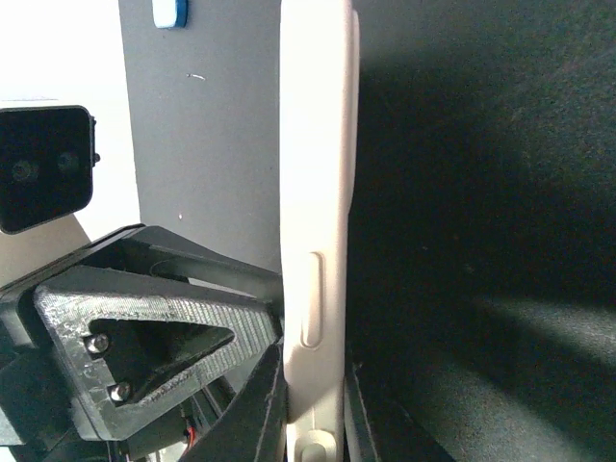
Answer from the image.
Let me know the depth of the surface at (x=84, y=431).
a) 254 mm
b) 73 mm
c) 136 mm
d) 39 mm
c
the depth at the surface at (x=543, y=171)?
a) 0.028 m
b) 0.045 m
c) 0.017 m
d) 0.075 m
d
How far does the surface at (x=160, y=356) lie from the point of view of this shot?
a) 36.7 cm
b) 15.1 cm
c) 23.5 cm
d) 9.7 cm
b
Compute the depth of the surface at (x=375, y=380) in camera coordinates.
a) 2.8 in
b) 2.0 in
a
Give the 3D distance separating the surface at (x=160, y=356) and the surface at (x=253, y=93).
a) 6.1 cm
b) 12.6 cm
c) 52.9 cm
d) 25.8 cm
b
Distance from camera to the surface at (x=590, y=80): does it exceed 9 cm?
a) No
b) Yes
a
